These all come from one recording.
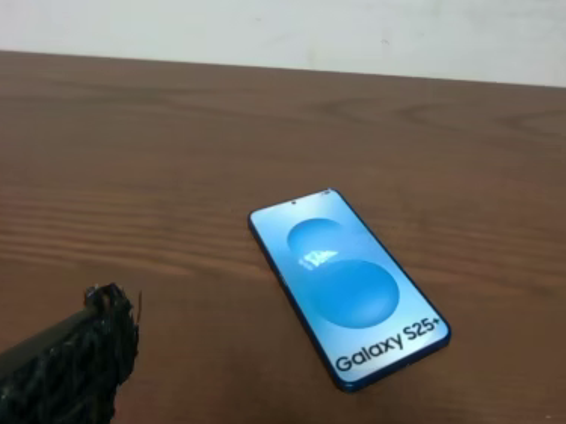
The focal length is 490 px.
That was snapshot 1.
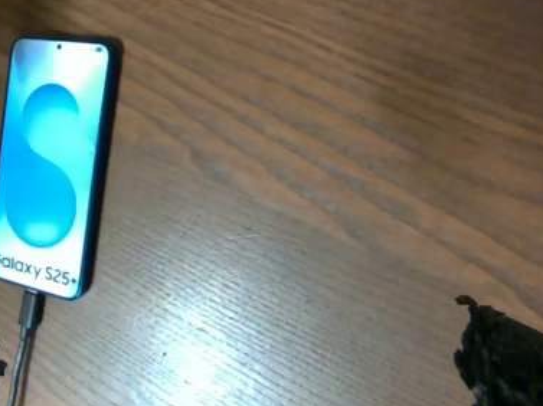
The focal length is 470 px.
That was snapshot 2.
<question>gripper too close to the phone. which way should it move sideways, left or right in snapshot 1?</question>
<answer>left</answer>
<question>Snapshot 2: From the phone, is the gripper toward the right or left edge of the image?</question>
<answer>right</answer>
